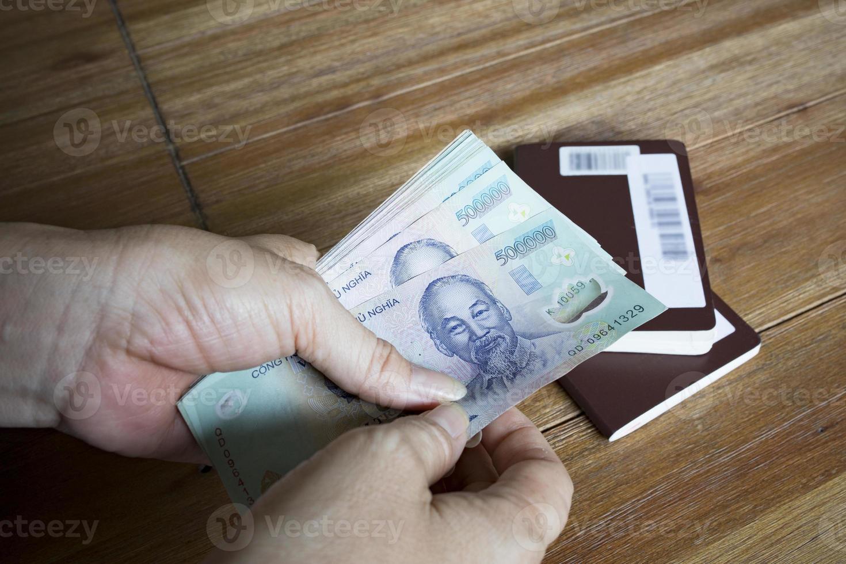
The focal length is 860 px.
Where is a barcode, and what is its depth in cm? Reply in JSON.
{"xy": [666, 216], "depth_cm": 38.0}
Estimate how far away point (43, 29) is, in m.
0.505
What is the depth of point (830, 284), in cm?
37.3
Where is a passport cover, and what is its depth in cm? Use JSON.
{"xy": [617, 214], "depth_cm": 38.3}
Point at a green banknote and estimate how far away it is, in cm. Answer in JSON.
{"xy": [442, 330], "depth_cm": 34.8}
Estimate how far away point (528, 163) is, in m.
0.408
